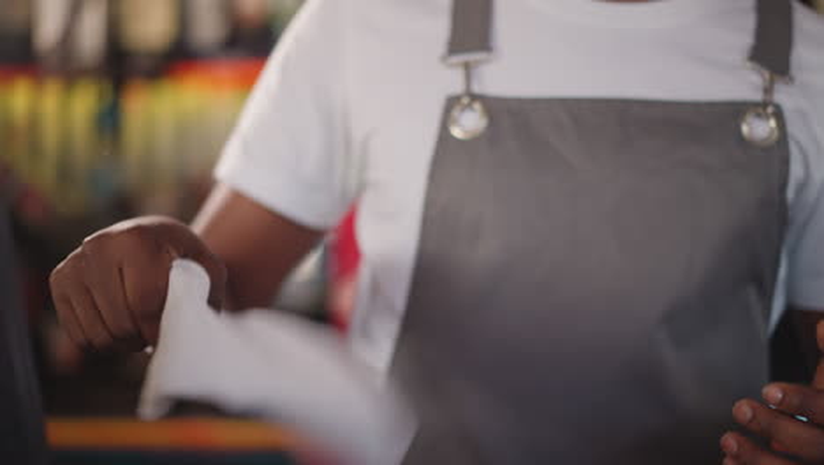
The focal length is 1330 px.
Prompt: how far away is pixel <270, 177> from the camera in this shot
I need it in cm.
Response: ~113 cm

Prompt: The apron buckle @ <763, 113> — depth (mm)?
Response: ~1116 mm

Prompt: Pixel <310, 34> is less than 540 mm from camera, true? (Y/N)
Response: N

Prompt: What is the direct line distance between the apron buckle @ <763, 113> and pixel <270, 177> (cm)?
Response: ~42 cm

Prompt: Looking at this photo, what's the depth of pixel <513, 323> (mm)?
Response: ~1111 mm

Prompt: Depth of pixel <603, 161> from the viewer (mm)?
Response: ~1107 mm

